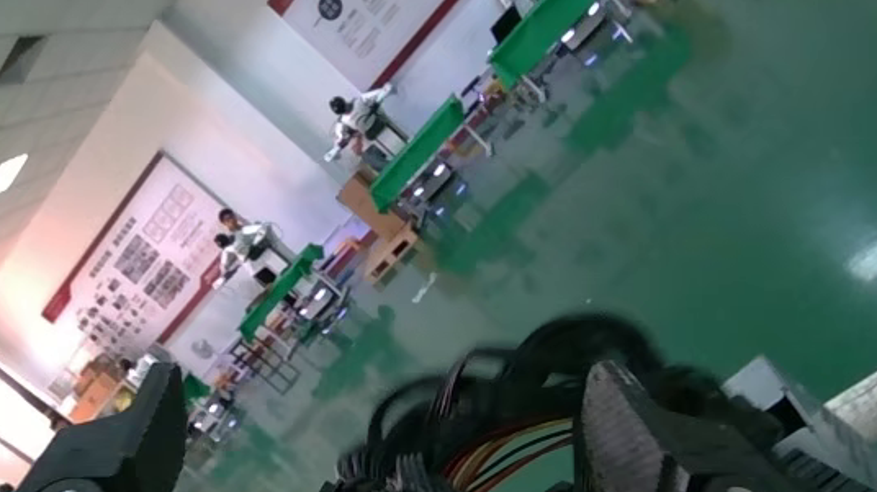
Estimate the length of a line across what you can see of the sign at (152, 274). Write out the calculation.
Physical size ≈ 100.7 cm
Opposite edges: (100, 236), (191, 302)
Size in pixels = √((191 − 100)² + (302 − 236)²) = 112 px
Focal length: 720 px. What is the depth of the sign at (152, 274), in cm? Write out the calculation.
Depth = focal length × physical size / size in pixels = 720 × 100.7 / 112 = 647.4 cm
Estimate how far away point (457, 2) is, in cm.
544.3
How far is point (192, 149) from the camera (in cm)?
606.1
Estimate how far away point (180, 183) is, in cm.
618.9
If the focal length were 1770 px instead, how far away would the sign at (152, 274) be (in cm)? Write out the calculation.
Depth = focal length × physical size / size in pixels = 1770 × 100.7 / 112 = 1591.4 cm
